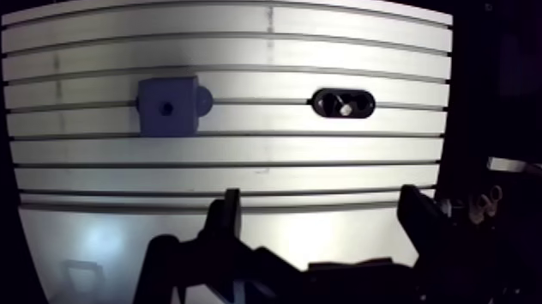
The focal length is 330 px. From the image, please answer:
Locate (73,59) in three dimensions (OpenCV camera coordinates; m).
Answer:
(-0.311, -0.147, 0.438)

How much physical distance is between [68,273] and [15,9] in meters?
0.50

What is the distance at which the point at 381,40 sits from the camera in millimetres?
491

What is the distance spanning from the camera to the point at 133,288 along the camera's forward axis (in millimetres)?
546

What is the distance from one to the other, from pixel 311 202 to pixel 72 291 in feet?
1.67

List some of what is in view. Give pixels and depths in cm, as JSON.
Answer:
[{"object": "holder", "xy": [319, 103], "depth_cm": 49.6}, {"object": "silvery bolt", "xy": [346, 107], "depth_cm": 46.2}, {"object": "blue block", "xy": [167, 106], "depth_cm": 42.2}]

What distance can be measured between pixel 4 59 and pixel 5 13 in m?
0.08

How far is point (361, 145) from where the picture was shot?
535 millimetres

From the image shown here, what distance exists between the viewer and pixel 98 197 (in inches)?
19.81

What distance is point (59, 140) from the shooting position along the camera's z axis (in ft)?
1.54

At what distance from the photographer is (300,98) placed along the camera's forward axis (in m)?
0.50

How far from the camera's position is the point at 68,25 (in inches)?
16.57

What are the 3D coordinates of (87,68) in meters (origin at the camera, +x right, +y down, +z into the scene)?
(-0.285, -0.132, 0.445)

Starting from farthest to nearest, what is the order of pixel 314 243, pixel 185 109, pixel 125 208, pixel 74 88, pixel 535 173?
pixel 535 173 > pixel 314 243 > pixel 125 208 > pixel 74 88 > pixel 185 109

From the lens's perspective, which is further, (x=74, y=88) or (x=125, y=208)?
(x=125, y=208)

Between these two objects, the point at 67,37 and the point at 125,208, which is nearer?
the point at 67,37

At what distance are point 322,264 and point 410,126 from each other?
0.959 ft

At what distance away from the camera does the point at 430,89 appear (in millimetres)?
524
